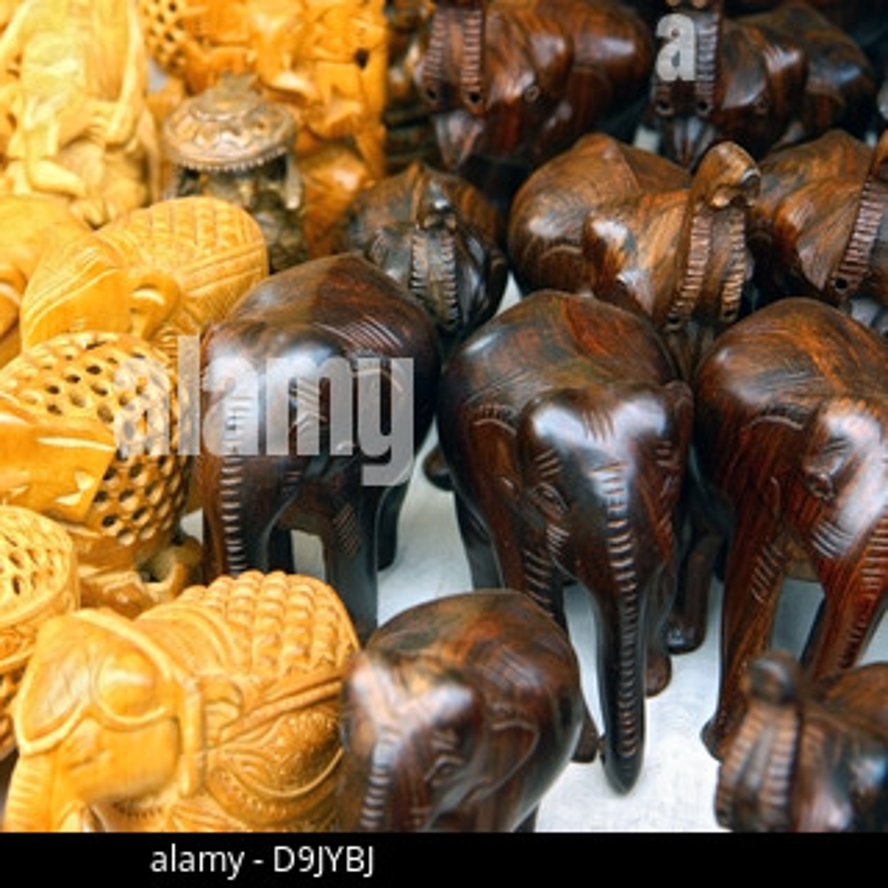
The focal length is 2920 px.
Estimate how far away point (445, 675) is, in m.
0.516
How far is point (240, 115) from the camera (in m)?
0.720
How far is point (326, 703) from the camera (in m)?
0.549
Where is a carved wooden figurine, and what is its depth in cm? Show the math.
Location: (573, 481)
Opposite edges: (534, 298), (634, 781)
Size in the image = √((634 - 534)² + (781 - 298)²) = 493 px
Real size ≈ 9.9 cm
Distance = focal length · real size / size in the image = 2920 · 9.9 / 493 = 58.6 cm
